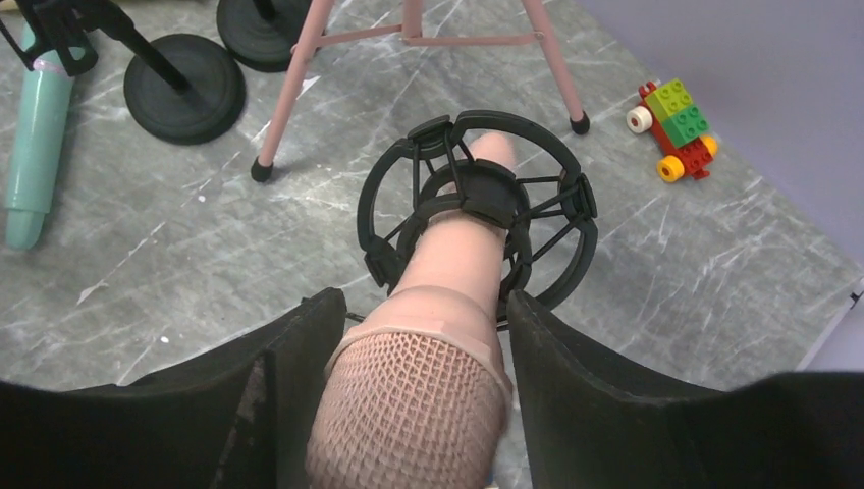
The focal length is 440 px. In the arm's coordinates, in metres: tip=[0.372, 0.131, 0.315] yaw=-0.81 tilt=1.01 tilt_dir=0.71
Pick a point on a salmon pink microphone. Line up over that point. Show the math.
Salmon pink microphone: pixel (438, 347)
Where the gripper would land: (423, 297)
Offset right in the image ≈ 0.002 m
Offset up in the image ≈ -0.013 m
Image right, in the arm's axes = (cos(yaw), sin(yaw)) = (cos(-0.81), sin(-0.81)) = (0.689, -0.724)
Image up, in the arm's axes = (-sin(yaw), cos(yaw)) = (0.724, 0.689)
Move = offset right × image right + offset up × image up = 0.002 × (0.689, -0.724) + (-0.013) × (0.724, 0.689) = (-0.008, -0.010) m
New position = tip + move = (0.372, 0.131) + (-0.008, -0.010) = (0.364, 0.121) m
Distance to move = √((-0.008)² + (-0.010)²) = 0.013 m
Already lined up (within 0.02 m)? 0.013 < 0.02, so yes
